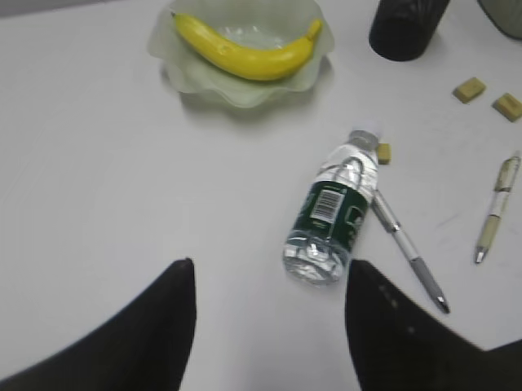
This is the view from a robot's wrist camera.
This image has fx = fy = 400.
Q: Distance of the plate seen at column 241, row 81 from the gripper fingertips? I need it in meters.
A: Distance is 0.417 meters.
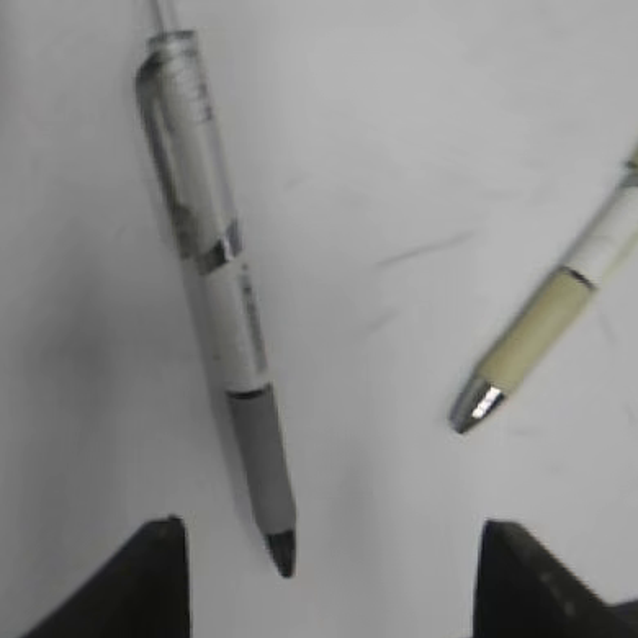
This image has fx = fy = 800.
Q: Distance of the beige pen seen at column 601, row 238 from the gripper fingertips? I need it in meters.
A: Distance is 0.156 meters.
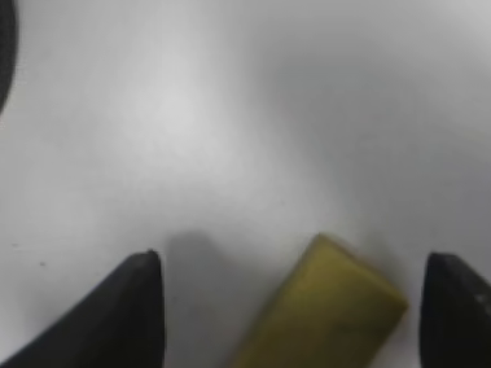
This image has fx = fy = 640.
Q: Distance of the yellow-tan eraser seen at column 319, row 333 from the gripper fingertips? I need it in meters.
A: Distance is 0.013 meters.
